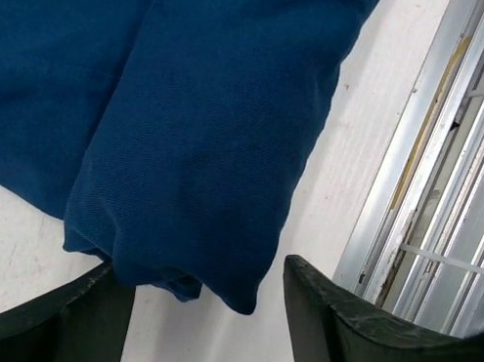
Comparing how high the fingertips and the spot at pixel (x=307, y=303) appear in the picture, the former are higher.
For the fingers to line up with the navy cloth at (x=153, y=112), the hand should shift 2.0 cm left.
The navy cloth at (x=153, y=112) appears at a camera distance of 13.6 cm.
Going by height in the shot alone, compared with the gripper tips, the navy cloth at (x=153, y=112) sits higher.
